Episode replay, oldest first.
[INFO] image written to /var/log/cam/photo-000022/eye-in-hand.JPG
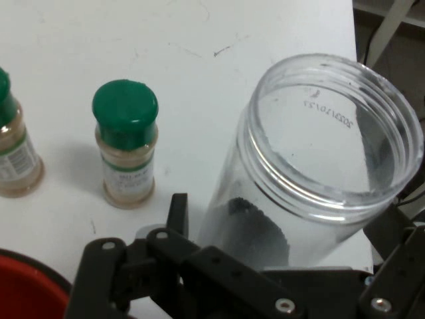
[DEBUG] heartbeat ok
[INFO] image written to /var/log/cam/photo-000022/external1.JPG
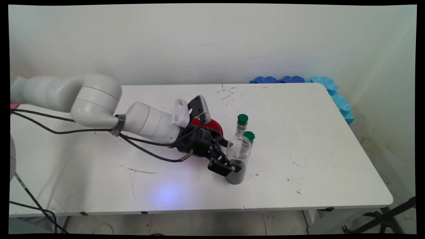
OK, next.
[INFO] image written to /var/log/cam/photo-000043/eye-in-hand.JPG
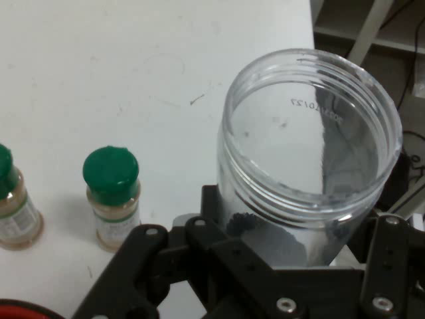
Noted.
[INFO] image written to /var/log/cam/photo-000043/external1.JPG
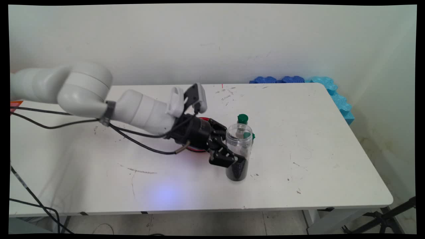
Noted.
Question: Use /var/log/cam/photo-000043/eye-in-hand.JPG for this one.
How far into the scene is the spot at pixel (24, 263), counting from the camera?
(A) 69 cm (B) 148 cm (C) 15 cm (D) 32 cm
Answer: (D) 32 cm

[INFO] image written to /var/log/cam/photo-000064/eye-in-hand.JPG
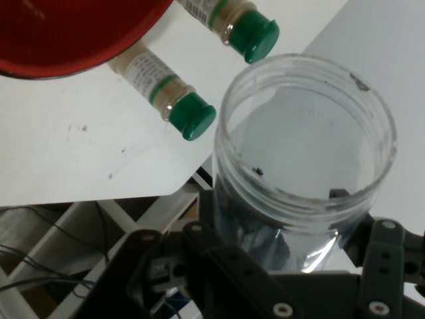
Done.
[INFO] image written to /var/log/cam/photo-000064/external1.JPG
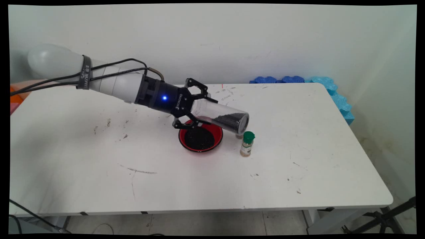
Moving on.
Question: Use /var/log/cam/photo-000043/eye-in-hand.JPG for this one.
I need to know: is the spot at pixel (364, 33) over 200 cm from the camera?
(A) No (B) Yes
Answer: (A) No

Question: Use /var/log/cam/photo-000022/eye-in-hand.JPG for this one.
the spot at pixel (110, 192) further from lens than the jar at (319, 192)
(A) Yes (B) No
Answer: (A) Yes

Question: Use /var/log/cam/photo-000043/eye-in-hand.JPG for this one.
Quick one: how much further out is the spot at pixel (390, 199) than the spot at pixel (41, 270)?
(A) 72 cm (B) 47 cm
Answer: (A) 72 cm

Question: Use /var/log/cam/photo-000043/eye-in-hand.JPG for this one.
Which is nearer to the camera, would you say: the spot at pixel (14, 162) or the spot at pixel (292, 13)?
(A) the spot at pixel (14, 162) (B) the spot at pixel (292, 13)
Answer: (A) the spot at pixel (14, 162)

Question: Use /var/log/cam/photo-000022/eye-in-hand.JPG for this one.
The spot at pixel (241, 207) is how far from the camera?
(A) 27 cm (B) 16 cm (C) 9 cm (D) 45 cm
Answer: (B) 16 cm

